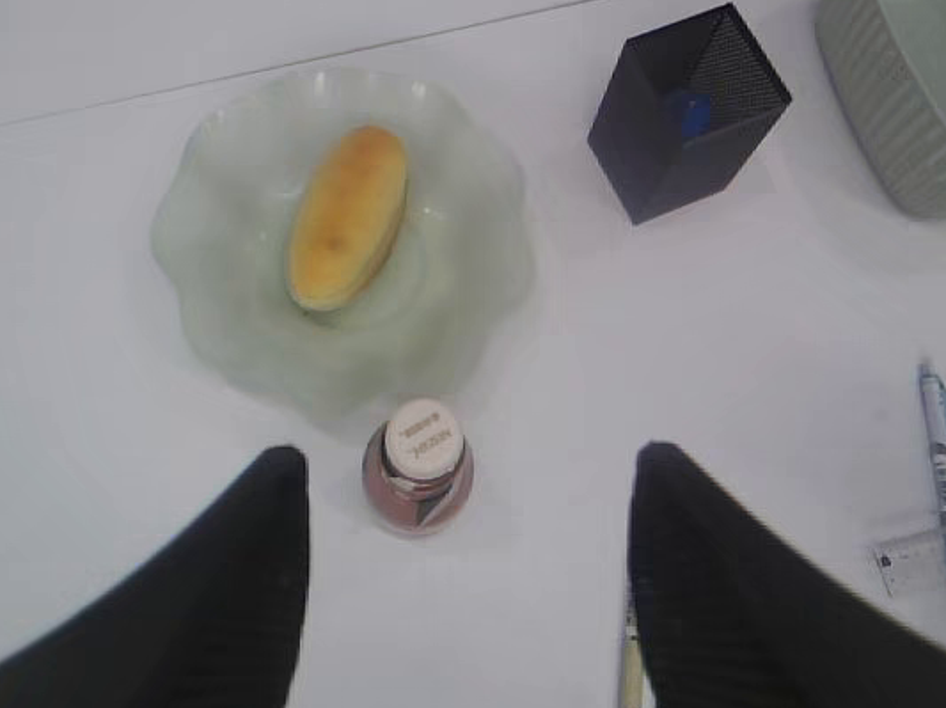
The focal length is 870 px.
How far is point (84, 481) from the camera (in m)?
0.497
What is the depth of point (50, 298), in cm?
53.3
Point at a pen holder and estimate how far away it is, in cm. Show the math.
Position in the image: (696, 94)
Edge pixels: (598, 157), (768, 62)
Span in the image = √((768 − 598)² + (157 − 62)²) = 195 px
True span ≈ 12.1 cm
Depth = focal length × true span / span in the image = 870 × 12.1 / 195 = 54.0 cm
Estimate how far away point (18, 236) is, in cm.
54.6
